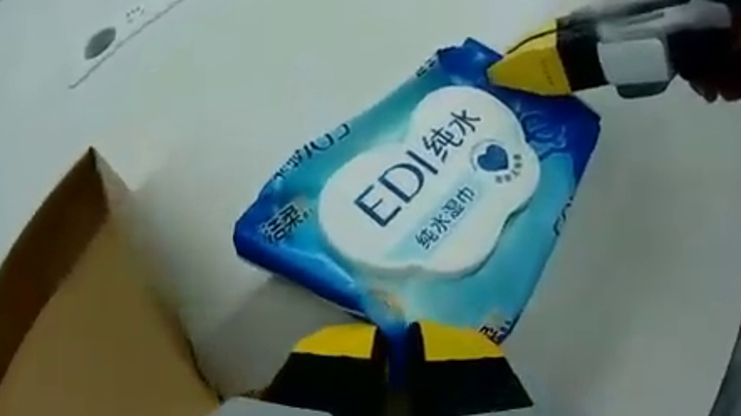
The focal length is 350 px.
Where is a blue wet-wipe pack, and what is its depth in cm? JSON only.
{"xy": [426, 193], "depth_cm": 14.9}
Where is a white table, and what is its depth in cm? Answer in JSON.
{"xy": [267, 14], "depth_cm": 25.5}
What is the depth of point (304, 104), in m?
0.216
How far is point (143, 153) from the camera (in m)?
0.189
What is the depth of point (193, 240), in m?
0.169
